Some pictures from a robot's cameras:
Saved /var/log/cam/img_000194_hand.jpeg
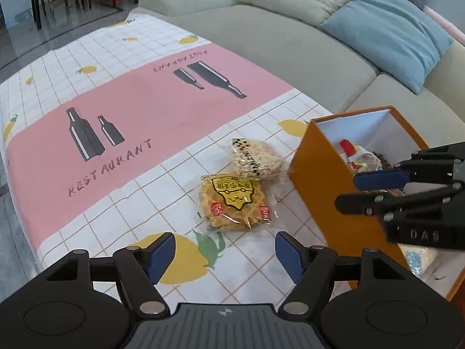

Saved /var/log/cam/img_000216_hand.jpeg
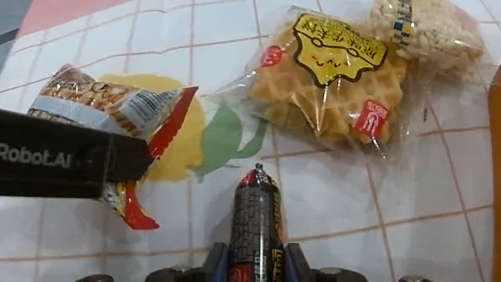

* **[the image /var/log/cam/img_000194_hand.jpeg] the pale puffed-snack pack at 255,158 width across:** 78mm
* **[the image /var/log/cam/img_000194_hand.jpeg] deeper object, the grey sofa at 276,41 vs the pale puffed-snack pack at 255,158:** The grey sofa
